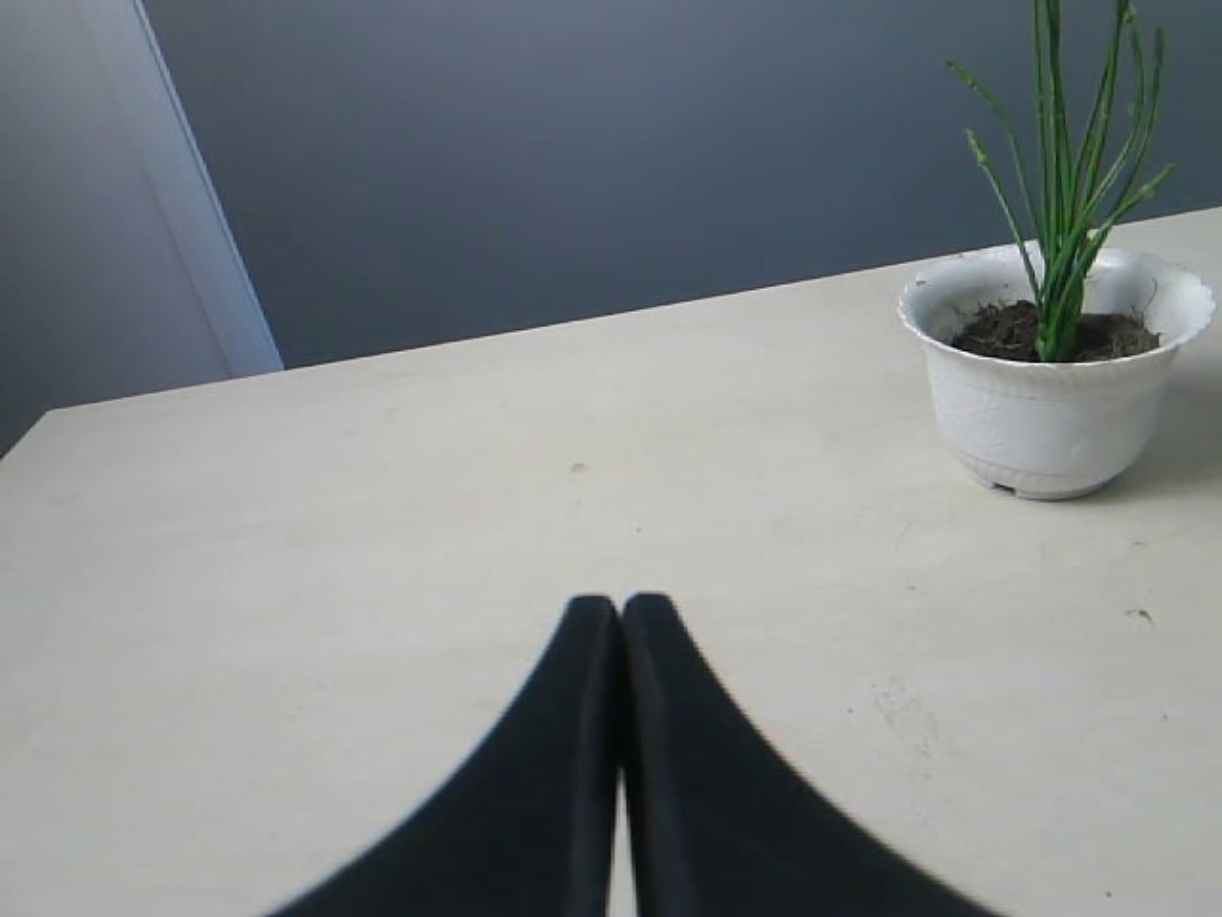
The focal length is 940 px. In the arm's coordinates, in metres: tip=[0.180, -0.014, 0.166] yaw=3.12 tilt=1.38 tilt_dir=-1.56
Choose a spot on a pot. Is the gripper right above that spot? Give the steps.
Pot: pixel (1053, 375)
Where the gripper would land: below the picture
Error right in the picture ≈ 0.175 m
Error up in the picture ≈ 0.277 m
Picture right, in the arm's axes = (cos(yaw), sin(yaw)) = (cos(3.12), sin(3.12)) = (-1.000, 0.022)
Picture up, in the arm's axes = (-sin(yaw), cos(yaw)) = (-0.022, -1.000)
Move = error right · picture right + error up · picture up = 0.175 · (-1.000, 0.022) + 0.277 · (-0.022, -1.000) = (-0.181, -0.273) m
Goal = tip + move = (0.180, -0.014) + (-0.181, -0.273) = (-0.001, -0.287) m
Length of the move = √((-0.181)² + (-0.273)²) = 0.328 m
Lined up (within 0.02 m)? 0.328 ≥ 0.02, so no
